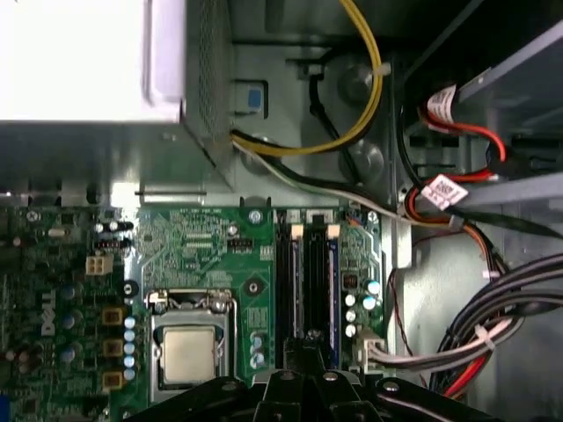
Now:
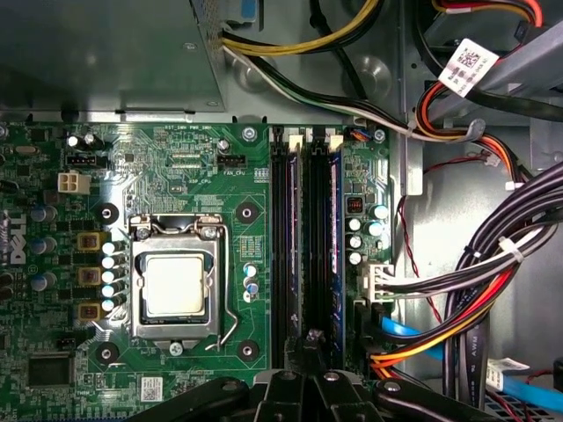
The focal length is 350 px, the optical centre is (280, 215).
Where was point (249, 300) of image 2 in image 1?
[255, 366]
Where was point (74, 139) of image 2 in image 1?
[100, 226]
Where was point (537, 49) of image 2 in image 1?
[497, 195]
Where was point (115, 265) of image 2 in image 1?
[135, 336]
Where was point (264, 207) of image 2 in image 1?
[269, 282]
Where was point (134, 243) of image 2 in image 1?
[152, 317]
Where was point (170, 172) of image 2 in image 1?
[184, 251]
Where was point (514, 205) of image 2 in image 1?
[487, 298]
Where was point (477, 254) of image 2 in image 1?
[456, 338]
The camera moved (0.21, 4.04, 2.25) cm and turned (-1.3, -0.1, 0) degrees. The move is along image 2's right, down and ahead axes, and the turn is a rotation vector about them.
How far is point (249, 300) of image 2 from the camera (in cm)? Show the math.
Same point in image 1: (255, 366)
Lens distortion: small
With the camera's turn undone = (255, 366) rotated by (1.3, 0.1, 0) degrees = (256, 357)
Disparity in y = 357 − 300 = 57 px
Pixels from centre = 357 − 215 = 142 px
Depth = (focal length × move down − pixels from centre × move ahead) ÷ disparity = (350 × 4.04 − 142 × 2.25) ÷ 57 = (1414 − 319.5) ÷ 57 = 1094.5 ÷ 57 = 19.2 cm
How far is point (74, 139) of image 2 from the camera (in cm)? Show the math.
Same point in image 1: (100, 226)
Lens distortion: small
With the camera's turn undone = (100, 226) rotated by (1.3, 0.1, 0) degrees = (101, 218)
Disparity in y = 218 − 139 = 79 px
Pixels from centre = 218 − 215 = 3 px
Depth = (focal length × move down − pixels from centre × move ahead) ÷ disparity = (350 × 4.04 − 3 × 2.25) ÷ 79 = (1414 − 6.75) ÷ 79 = 1407.25 ÷ 79 = 17.8 cm
